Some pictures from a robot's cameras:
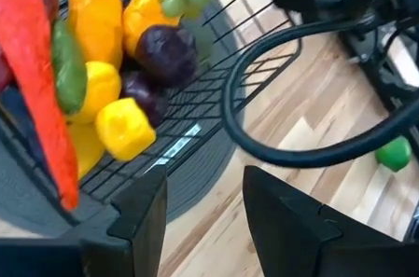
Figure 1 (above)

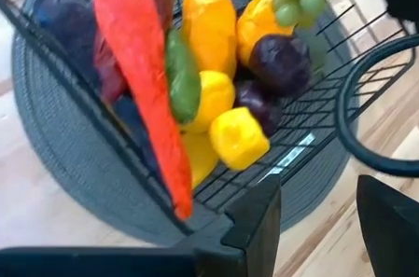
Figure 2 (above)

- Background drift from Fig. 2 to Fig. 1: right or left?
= left
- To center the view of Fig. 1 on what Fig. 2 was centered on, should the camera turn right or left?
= left
